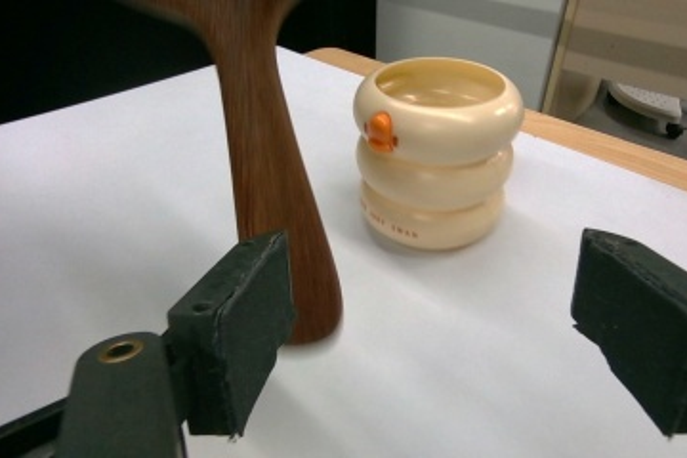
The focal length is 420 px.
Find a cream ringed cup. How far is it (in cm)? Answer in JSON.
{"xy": [437, 155], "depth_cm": 22.5}
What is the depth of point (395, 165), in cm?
23.9
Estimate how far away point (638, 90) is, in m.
1.73
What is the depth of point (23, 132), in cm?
39.3
